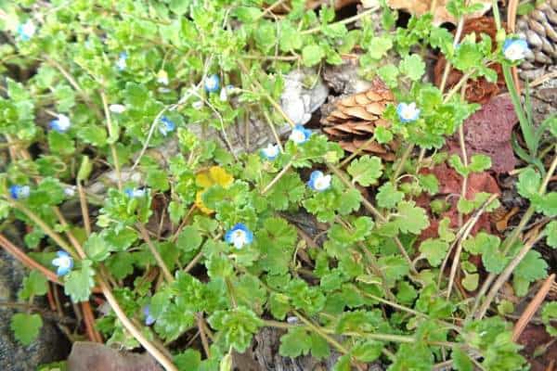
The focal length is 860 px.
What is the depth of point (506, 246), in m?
0.33
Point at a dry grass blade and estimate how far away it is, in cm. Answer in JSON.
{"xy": [532, 307], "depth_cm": 32.5}
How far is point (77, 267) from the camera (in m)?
0.33
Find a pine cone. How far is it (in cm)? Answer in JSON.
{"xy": [360, 120], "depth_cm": 35.5}
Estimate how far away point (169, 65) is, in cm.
37.1
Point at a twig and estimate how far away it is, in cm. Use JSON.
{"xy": [111, 141], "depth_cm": 34.9}
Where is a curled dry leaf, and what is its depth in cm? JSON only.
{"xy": [479, 83], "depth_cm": 36.1}
